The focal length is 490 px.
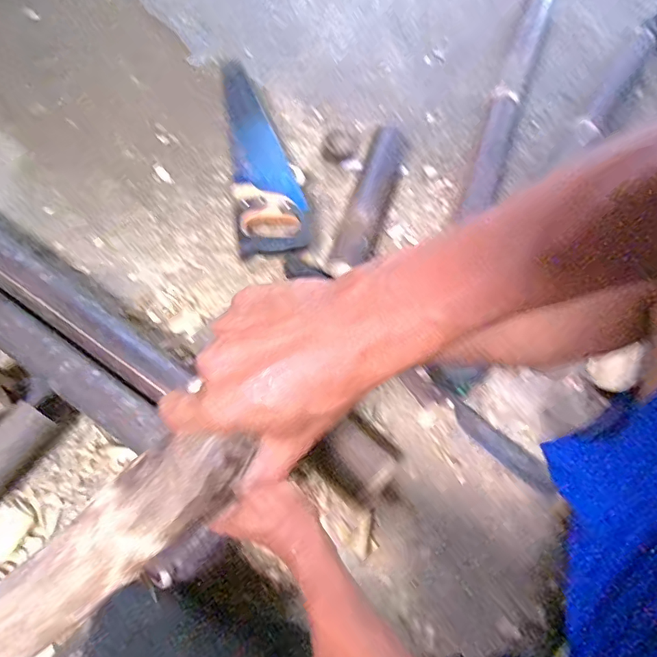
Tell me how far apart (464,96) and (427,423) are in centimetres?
65.7

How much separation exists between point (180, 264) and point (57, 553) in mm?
495

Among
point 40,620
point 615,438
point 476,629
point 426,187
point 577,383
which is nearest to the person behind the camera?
point 40,620

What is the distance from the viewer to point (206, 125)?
0.848 metres

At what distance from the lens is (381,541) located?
2.022ft

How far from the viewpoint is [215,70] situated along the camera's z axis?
0.898 meters

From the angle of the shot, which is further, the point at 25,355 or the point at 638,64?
the point at 638,64

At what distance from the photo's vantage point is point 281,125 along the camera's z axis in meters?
0.868

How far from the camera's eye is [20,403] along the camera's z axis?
1.942 feet

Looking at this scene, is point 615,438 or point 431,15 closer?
point 615,438

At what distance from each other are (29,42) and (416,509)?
1.039 metres

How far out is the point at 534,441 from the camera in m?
0.679

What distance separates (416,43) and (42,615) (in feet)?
3.583

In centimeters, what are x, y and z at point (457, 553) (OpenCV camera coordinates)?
(16.2, 28.5, 61.8)

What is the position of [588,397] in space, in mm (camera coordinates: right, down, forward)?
(383, 102, 725)

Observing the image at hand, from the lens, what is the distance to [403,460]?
662 millimetres

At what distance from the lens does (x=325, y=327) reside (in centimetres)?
24.0

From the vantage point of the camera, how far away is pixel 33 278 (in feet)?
2.023

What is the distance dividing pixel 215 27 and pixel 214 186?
1.301 feet

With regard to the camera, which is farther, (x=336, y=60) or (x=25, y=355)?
(x=336, y=60)

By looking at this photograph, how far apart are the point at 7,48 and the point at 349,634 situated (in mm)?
1071

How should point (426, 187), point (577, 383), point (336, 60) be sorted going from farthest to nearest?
point (336, 60) > point (426, 187) > point (577, 383)

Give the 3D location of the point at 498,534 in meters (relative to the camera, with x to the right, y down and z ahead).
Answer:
(0.218, 0.265, 0.631)
